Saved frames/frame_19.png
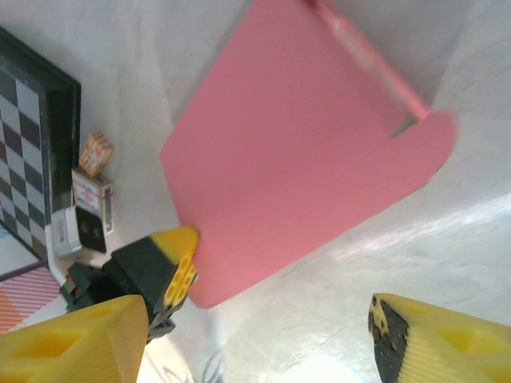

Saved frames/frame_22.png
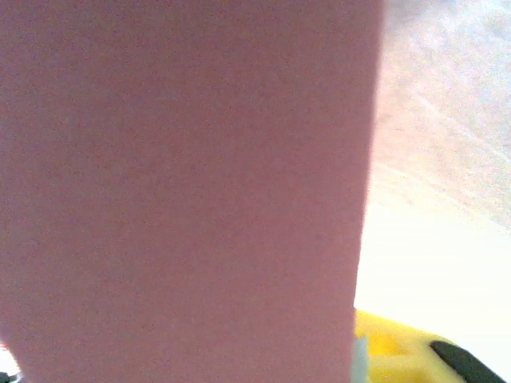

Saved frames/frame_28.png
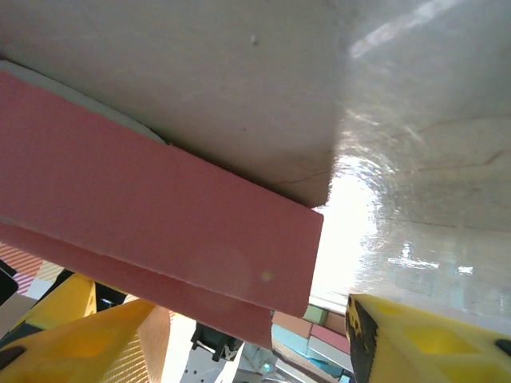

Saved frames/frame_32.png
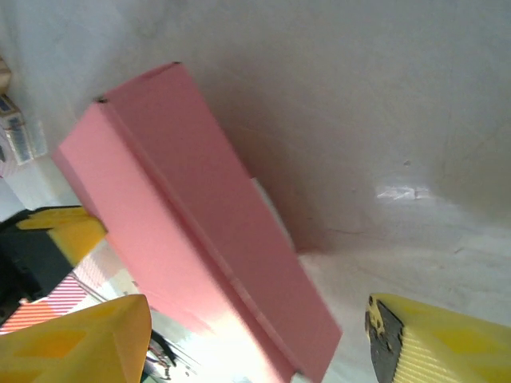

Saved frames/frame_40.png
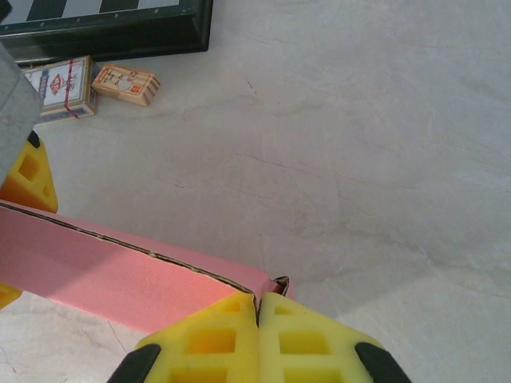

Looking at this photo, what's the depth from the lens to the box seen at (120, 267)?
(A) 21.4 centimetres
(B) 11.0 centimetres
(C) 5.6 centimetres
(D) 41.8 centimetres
(B) 11.0 centimetres
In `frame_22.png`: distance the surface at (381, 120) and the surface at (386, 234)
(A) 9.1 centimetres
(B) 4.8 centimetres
(B) 4.8 centimetres
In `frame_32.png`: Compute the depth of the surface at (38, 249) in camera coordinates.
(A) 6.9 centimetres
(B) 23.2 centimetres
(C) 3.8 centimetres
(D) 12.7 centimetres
(B) 23.2 centimetres
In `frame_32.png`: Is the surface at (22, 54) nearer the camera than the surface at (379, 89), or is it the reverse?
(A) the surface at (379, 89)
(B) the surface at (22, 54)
(A) the surface at (379, 89)
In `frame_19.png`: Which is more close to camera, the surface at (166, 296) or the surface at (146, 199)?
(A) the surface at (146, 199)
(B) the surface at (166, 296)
(B) the surface at (166, 296)
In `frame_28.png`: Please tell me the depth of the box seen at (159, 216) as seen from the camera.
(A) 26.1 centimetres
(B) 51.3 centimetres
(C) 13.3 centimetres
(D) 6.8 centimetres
(D) 6.8 centimetres
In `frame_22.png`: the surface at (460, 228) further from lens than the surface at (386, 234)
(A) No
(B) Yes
(A) No
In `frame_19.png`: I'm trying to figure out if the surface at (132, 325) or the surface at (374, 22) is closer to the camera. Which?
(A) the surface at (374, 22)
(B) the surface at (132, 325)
(B) the surface at (132, 325)
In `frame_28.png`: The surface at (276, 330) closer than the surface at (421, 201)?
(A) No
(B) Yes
(A) No
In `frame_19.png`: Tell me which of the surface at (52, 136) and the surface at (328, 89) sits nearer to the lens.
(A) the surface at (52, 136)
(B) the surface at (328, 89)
(B) the surface at (328, 89)
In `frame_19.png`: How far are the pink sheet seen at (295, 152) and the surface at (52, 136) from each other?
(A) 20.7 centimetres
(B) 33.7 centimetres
(B) 33.7 centimetres
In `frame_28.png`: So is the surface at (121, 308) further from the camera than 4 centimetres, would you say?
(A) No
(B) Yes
(B) Yes
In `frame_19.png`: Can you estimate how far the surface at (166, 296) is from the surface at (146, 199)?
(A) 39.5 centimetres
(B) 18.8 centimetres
(B) 18.8 centimetres
